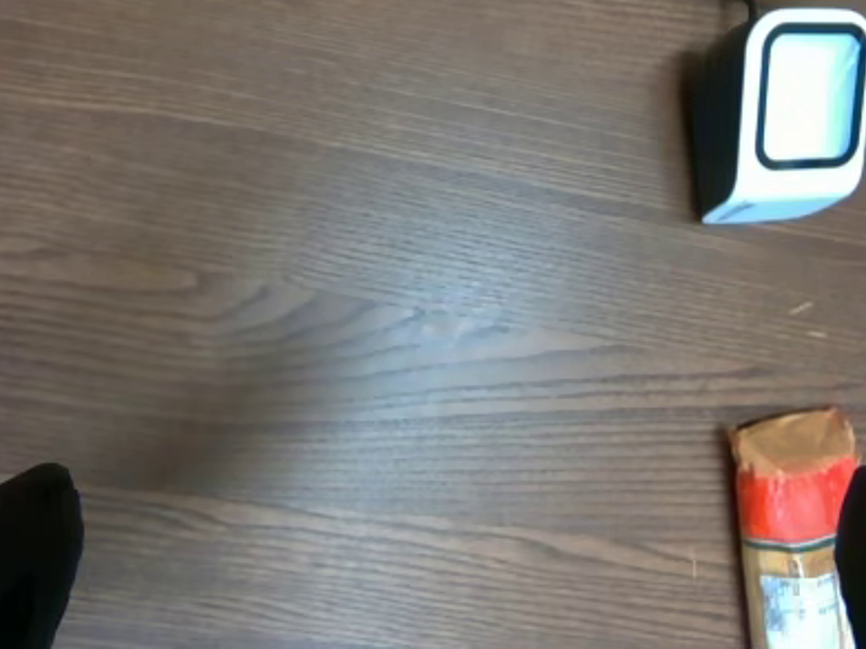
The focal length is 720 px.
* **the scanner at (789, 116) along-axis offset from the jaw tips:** 34.7 cm
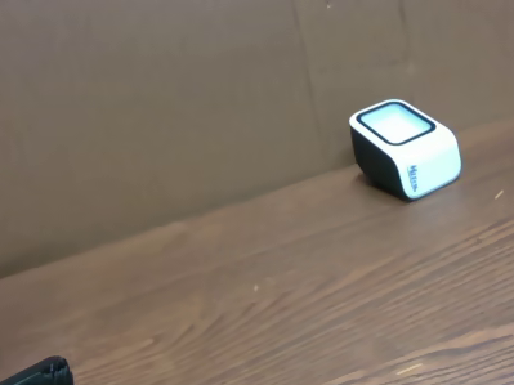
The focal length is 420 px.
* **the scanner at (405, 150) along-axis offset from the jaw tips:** 40.8 cm
